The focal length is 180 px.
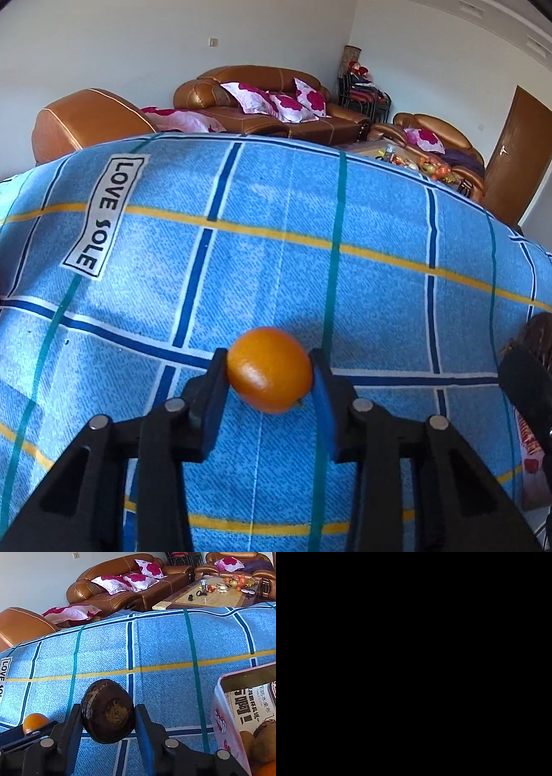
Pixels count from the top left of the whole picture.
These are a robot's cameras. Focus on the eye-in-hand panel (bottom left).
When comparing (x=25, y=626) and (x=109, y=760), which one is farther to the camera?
(x=25, y=626)

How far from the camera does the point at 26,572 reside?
1.64 meters

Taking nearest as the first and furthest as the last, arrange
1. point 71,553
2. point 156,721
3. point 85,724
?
point 85,724, point 156,721, point 71,553

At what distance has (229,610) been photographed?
9.12 inches

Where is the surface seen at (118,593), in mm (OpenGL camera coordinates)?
(-204, 805, -1893)

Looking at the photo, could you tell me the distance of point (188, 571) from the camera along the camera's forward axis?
2758 millimetres

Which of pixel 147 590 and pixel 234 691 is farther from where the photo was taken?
pixel 147 590

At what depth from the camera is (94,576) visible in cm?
214.5

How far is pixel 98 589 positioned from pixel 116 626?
2.04m

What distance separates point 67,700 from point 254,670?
0.21 m

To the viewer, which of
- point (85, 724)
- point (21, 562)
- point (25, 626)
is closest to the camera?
point (85, 724)

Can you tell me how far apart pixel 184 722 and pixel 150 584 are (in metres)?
2.33

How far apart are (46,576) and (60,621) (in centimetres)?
129.3

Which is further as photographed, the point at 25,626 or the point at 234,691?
the point at 25,626

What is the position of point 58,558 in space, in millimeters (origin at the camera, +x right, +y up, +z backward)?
(-1010, 1452, -1921)

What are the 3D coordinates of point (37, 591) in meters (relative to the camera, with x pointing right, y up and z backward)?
(-1.232, 0.931, -1.841)

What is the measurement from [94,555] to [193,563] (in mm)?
1945

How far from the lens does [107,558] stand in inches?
98.71

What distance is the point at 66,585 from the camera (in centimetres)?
212.7

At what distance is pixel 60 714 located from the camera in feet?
0.65

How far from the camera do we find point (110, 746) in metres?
0.16

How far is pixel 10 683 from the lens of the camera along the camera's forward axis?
0.24 metres

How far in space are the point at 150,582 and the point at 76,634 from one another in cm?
226.7
